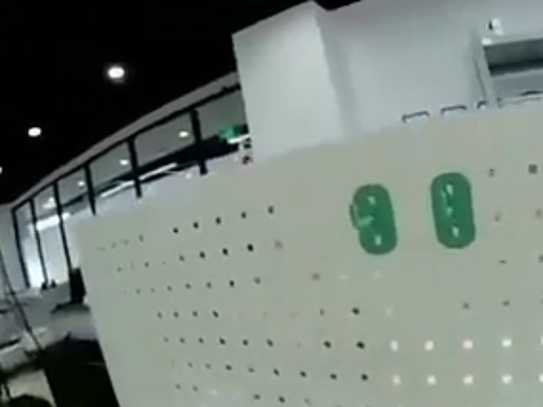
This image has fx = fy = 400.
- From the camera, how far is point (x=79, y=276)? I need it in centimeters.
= 270.9
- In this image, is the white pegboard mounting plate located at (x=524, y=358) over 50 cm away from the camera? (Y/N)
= N
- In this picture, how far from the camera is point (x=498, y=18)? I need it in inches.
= 85.9
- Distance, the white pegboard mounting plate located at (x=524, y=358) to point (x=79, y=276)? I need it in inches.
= 118.0
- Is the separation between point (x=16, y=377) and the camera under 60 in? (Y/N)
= N
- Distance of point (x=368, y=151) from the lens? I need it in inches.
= 9.9
